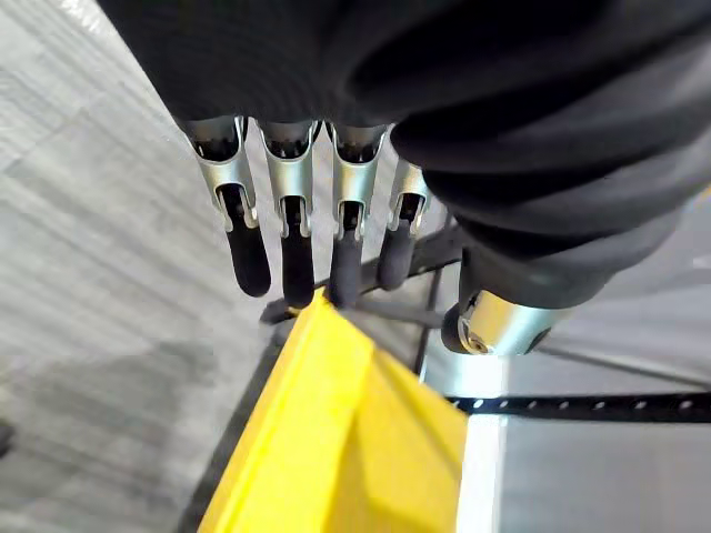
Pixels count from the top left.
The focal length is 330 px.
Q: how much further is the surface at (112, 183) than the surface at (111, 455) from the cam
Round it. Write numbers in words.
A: Four inches
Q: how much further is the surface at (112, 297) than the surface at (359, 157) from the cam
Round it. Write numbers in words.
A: Seventeen inches
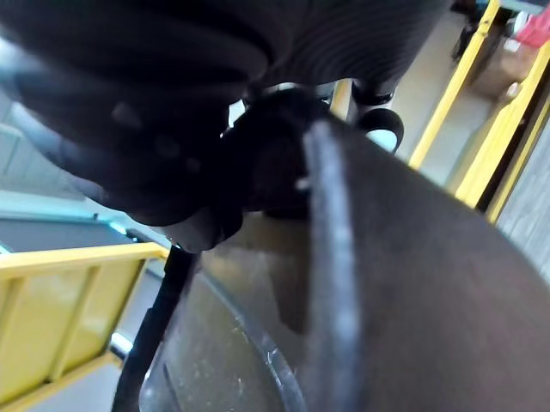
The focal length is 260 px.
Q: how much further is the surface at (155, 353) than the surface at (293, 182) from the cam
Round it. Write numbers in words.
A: Two inches
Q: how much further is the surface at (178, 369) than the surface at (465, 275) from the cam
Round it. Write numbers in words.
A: Two inches
